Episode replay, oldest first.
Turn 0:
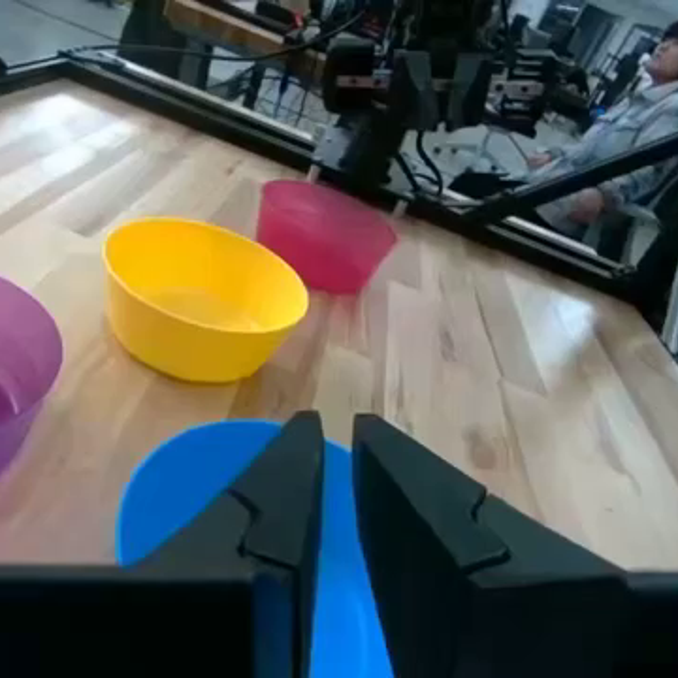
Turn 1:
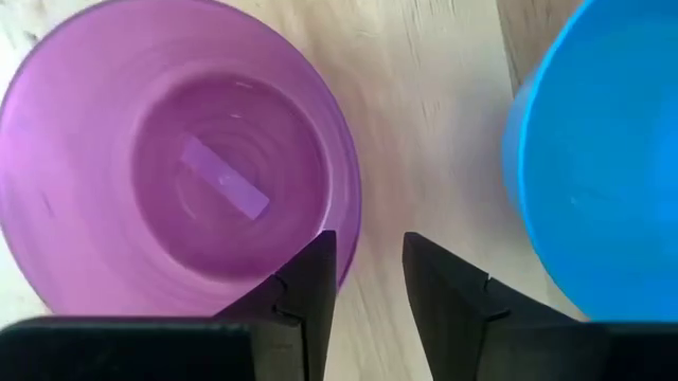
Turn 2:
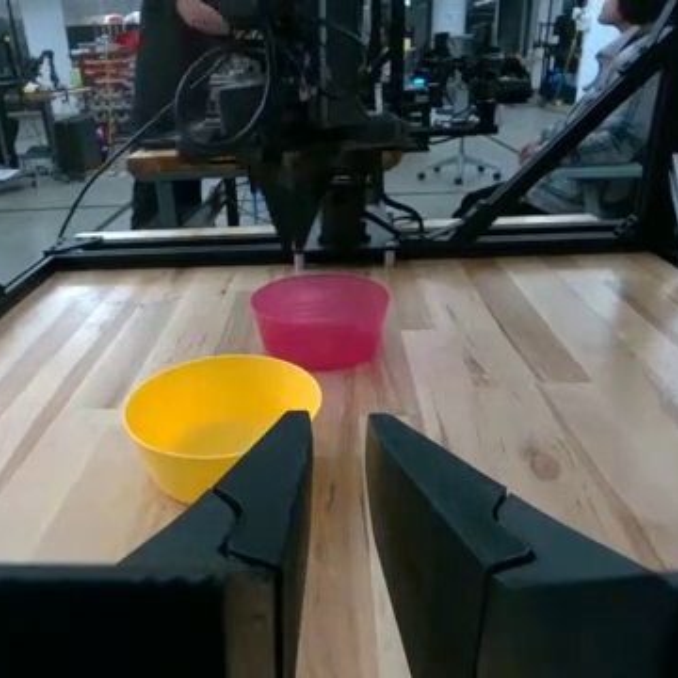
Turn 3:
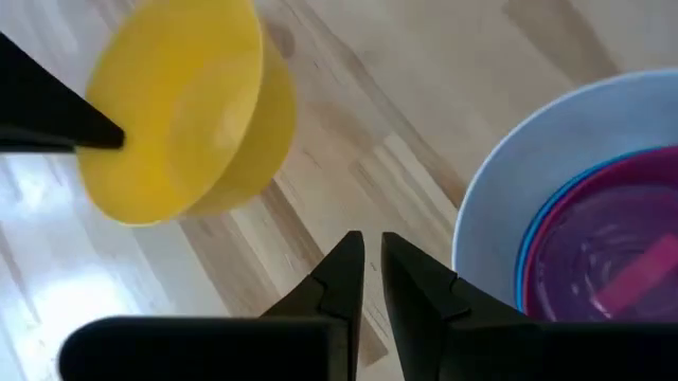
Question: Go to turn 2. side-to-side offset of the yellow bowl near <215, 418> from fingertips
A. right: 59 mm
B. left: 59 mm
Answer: B

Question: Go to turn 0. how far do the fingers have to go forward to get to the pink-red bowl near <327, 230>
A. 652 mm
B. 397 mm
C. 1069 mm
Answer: B

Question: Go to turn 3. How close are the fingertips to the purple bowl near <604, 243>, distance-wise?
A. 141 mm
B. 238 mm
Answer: A

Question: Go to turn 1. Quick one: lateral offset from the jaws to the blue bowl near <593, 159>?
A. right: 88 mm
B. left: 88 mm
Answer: A

